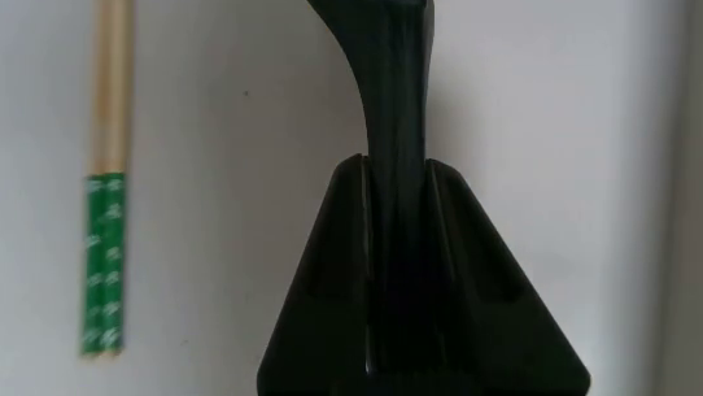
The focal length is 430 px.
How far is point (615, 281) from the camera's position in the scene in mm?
196

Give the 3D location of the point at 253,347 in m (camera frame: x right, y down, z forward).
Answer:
(-0.043, 0.066, 0.192)

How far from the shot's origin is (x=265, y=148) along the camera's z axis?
0.621 ft

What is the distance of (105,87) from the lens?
0.184 m

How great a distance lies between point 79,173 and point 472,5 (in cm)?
18.8

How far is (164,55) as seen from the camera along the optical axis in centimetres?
18.7

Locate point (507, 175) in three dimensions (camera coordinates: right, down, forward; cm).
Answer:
(7.3, -1.0, 19.4)

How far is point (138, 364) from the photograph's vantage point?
0.191 m

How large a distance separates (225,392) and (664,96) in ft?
0.779

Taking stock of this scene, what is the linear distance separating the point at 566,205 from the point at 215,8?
0.182m

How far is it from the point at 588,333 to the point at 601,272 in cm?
2.9

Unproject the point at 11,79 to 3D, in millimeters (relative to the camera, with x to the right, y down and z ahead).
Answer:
(-142, -49, 178)

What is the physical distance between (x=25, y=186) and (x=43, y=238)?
2.3 centimetres

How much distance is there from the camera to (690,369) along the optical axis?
167mm

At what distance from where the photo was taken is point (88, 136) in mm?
184

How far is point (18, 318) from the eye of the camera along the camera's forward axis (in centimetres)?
18.5

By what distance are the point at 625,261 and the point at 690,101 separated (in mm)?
75

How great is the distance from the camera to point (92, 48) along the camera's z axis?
7.18 inches
